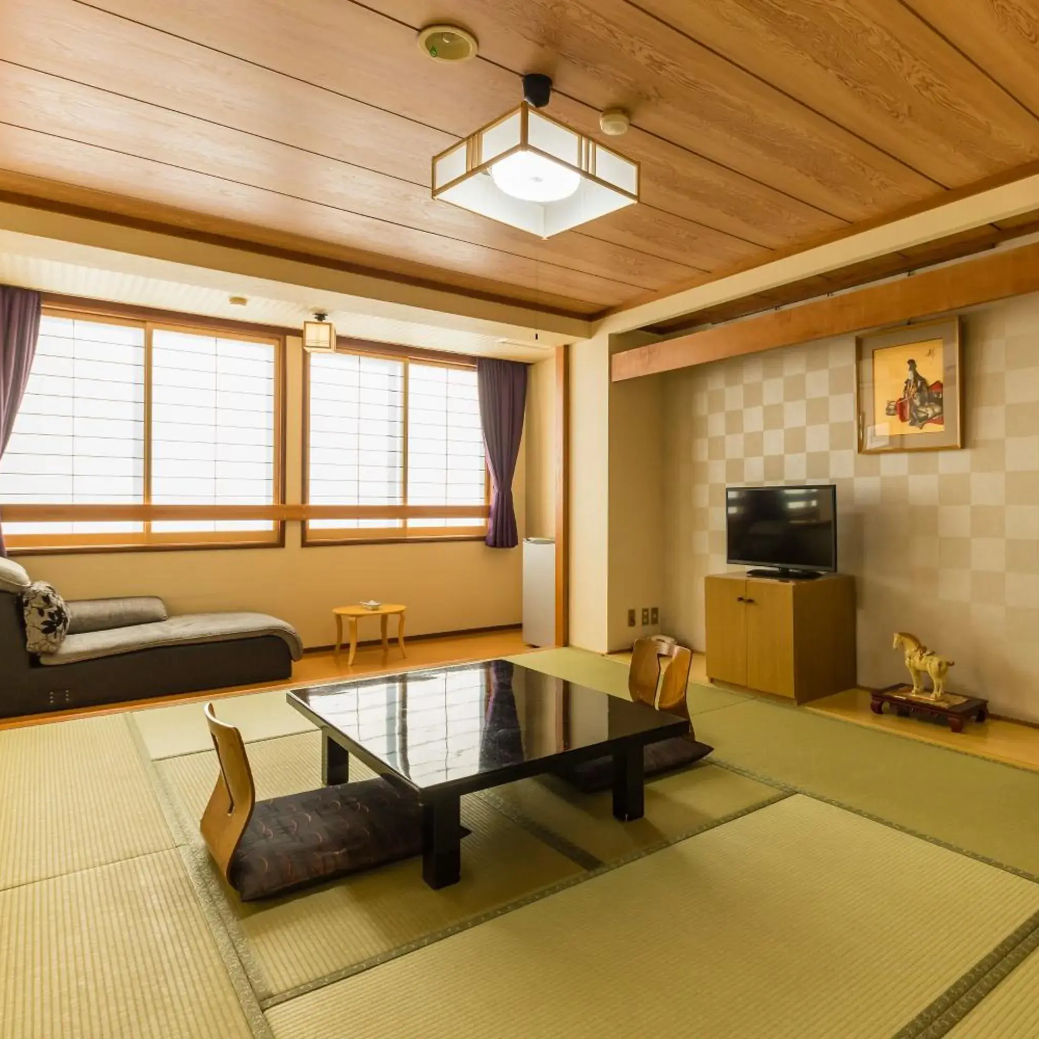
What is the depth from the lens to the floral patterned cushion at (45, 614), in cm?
403.9
